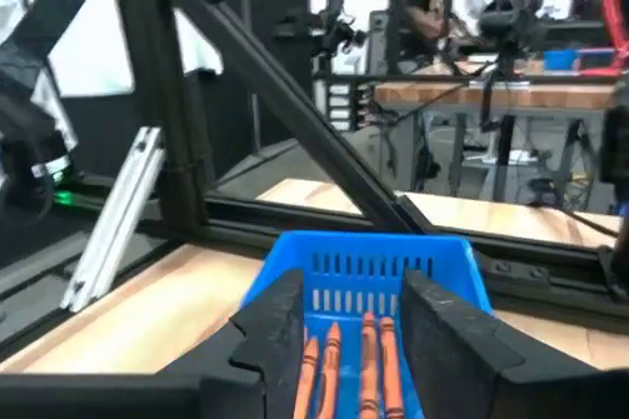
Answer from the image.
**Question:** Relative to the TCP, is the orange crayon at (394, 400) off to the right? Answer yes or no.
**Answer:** yes

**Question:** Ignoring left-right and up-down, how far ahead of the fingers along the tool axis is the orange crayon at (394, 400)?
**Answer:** 55 mm

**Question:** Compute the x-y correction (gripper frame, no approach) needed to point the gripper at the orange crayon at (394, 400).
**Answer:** right: 24 mm; down: 90 mm

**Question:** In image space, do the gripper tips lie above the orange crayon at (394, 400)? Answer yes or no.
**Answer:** yes

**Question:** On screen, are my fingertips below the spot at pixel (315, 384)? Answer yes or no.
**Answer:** no

